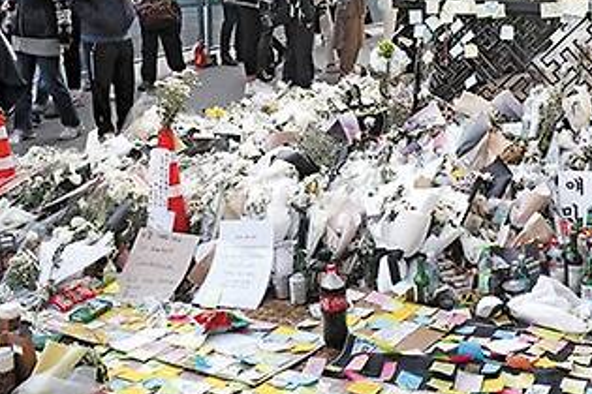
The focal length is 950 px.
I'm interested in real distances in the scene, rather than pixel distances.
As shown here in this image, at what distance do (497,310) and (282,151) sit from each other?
6.13 feet

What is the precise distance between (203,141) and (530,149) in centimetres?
217

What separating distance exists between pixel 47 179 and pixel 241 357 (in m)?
1.99

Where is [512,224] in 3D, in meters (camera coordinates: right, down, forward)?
(1.11, 0.14, 4.87)

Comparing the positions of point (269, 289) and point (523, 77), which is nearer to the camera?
point (269, 289)

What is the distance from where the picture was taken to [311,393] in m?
3.69

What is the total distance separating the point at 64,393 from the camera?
359cm

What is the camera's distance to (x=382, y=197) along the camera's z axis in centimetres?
478

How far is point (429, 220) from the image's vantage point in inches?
181

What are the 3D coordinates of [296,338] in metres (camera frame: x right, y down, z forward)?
(0.00, 0.60, 4.14)

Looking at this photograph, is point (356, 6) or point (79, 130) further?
point (356, 6)

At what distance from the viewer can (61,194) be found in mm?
5391

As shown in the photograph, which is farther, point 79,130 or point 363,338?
point 79,130

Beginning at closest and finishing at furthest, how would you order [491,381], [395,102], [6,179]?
[491,381] < [6,179] < [395,102]

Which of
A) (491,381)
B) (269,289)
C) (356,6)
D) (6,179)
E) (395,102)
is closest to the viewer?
(491,381)

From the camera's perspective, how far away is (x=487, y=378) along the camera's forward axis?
147 inches

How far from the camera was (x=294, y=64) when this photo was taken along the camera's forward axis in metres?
9.83

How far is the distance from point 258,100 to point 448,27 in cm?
169

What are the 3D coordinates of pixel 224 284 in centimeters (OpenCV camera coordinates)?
(-33, 40, 456)

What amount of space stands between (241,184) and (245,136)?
1.23 meters

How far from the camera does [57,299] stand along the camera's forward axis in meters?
4.55

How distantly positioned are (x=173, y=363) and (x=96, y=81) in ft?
12.7

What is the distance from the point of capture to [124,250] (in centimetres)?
494
